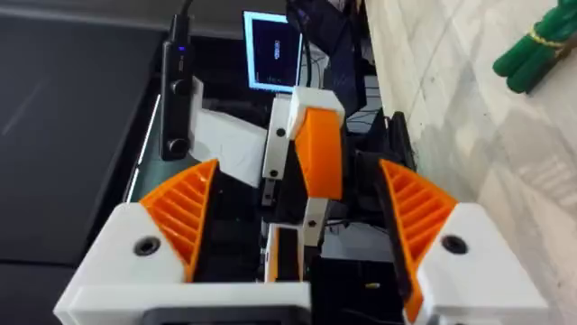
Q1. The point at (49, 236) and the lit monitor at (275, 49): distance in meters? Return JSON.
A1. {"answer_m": 1.91}

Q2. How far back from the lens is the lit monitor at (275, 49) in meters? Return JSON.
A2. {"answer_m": 2.24}

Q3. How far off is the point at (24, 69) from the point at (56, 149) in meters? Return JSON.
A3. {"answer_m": 0.96}

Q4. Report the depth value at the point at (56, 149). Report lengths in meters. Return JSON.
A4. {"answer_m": 2.47}

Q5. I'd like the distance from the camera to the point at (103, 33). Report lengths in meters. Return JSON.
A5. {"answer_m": 3.29}

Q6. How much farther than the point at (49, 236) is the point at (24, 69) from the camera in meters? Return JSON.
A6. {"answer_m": 0.74}

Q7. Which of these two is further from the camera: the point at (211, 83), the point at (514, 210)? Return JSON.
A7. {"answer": "point at (211, 83)"}

